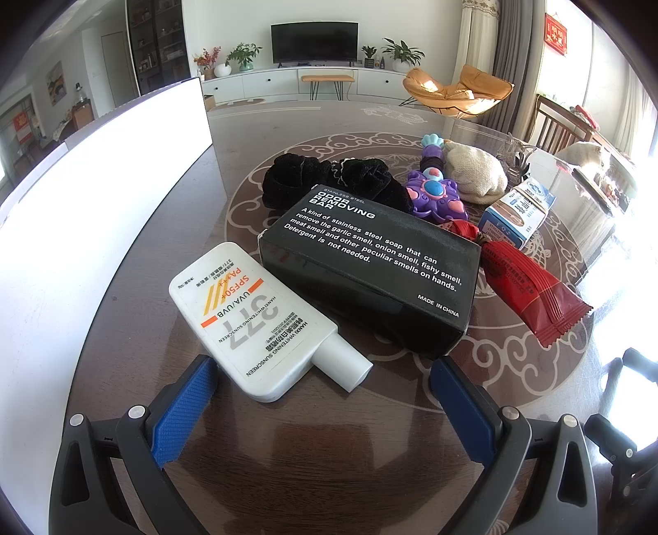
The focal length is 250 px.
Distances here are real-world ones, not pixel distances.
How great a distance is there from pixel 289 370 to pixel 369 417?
4.1 centimetres

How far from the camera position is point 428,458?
0.280 ft

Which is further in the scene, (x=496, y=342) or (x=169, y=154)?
(x=169, y=154)

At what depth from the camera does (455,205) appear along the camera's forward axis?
15.7 cm

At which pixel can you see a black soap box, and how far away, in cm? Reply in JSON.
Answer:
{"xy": [370, 268], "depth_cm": 10.3}

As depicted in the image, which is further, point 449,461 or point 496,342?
point 496,342

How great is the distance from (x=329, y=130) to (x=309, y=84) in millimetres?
2460

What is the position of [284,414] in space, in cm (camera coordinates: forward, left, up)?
(10.0, 1.6, -5.6)

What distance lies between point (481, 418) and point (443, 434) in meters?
0.039

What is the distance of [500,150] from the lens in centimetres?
23.7

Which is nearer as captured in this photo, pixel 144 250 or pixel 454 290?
pixel 454 290

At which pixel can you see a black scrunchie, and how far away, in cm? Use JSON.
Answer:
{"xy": [329, 181], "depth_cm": 15.3}

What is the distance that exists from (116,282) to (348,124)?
334 mm

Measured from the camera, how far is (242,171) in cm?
22.0

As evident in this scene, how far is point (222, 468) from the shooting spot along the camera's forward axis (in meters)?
0.083

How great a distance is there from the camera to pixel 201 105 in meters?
0.224

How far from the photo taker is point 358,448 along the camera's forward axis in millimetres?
91

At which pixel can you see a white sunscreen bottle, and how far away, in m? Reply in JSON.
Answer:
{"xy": [251, 321], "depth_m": 0.109}

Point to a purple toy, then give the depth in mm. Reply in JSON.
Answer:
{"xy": [436, 198], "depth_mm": 163}

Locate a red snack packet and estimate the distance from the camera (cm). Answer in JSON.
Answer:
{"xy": [531, 288], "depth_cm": 8.3}

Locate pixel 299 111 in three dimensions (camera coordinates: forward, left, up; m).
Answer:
(0.347, 0.038, 0.287)

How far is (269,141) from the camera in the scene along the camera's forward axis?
0.265 meters

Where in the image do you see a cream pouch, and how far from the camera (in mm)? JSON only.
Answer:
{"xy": [473, 173], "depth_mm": 170}
